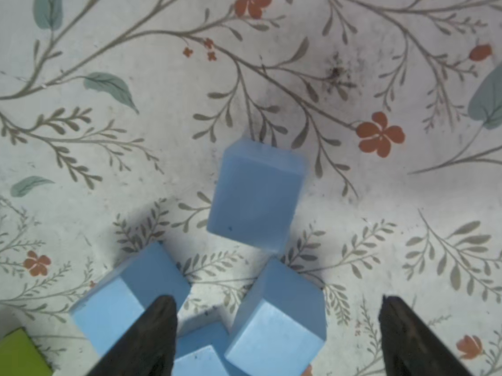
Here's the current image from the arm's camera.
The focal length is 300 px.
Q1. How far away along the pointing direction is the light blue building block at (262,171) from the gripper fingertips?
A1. 2.9cm

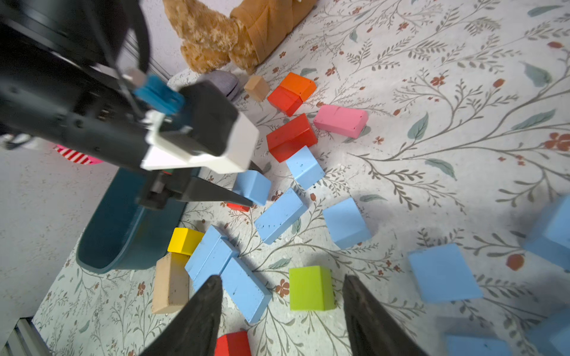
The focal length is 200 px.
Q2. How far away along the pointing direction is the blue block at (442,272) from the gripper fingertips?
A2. 2.7cm

